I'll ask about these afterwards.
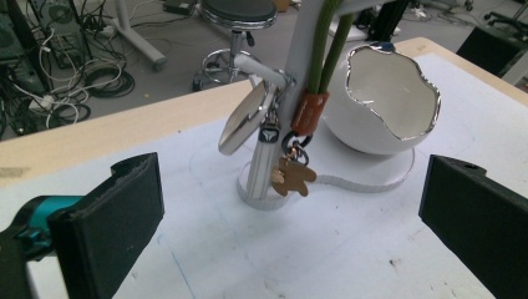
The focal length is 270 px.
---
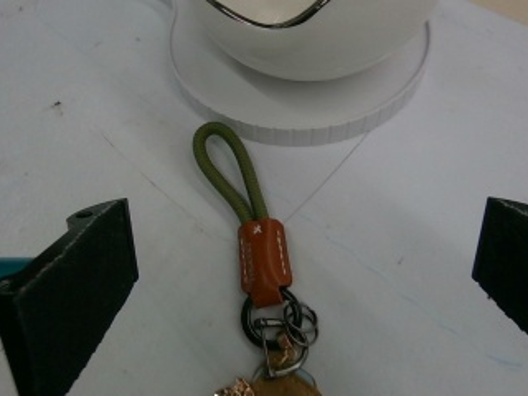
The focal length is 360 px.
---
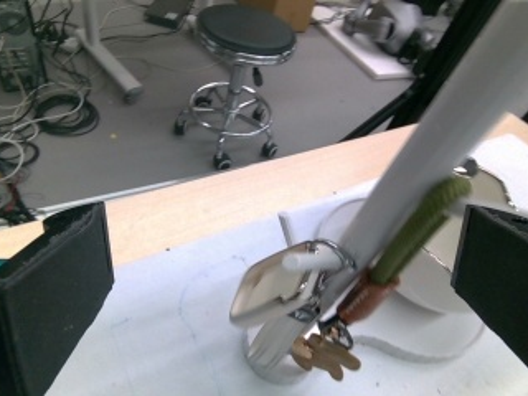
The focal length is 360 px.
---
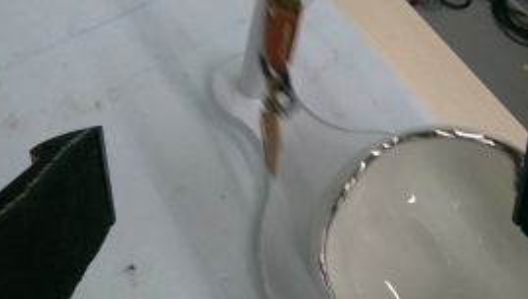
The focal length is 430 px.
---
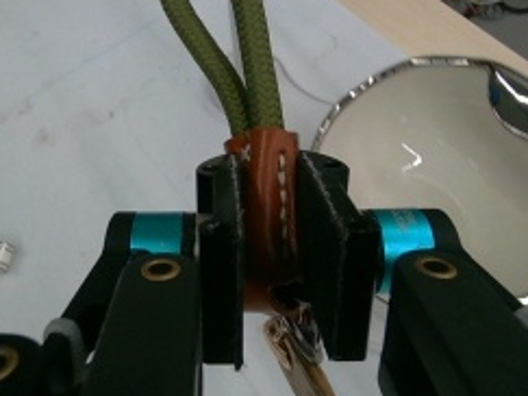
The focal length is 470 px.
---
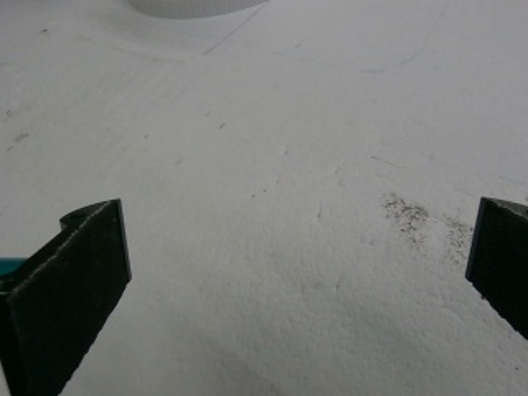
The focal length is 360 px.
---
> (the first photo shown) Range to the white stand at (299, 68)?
It's about 6.9 in away.
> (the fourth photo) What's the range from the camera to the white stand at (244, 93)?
Somewhere near 11.8 in.
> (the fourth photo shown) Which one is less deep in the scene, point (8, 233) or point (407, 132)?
Going with point (8, 233).
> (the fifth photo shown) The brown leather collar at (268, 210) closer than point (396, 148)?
Yes.
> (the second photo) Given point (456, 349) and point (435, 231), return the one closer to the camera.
I'd say point (456, 349).
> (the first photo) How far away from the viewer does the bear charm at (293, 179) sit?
About 9.6 in from the camera.
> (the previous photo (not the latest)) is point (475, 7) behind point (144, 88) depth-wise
Yes.
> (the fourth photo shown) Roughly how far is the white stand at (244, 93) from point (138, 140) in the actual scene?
My estimate is 3.1 in.
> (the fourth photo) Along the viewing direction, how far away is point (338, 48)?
Looks like 13.7 in.
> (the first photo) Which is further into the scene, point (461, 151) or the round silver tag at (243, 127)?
Point (461, 151), by depth.
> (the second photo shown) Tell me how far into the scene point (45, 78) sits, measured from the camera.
It's roughly 9.5 in from the lens.
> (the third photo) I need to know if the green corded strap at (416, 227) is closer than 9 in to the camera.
Yes.
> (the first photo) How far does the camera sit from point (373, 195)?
Estimated at 12.2 in.
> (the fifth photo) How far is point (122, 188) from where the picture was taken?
Close to 12.9 in.
